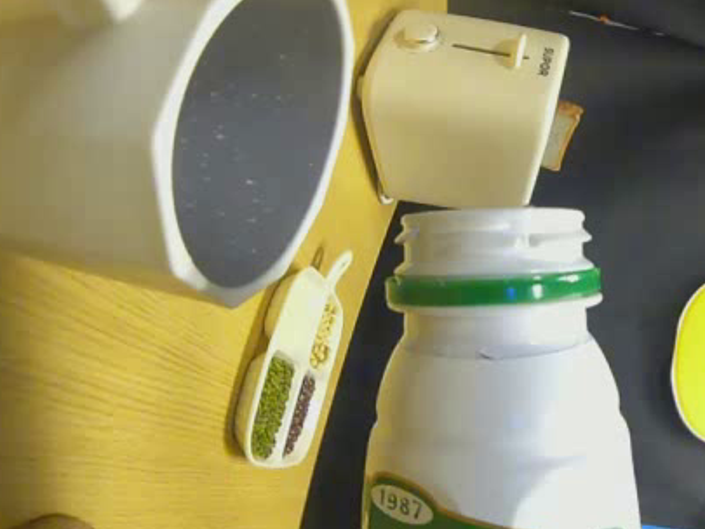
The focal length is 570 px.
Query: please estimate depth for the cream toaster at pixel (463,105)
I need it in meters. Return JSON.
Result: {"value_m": 0.501}
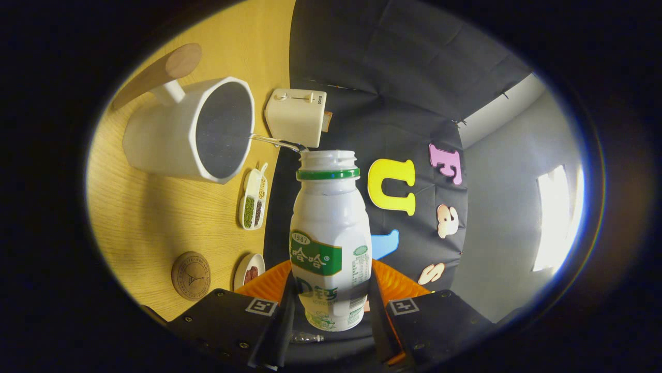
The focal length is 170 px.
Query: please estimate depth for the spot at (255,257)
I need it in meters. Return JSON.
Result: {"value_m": 0.443}
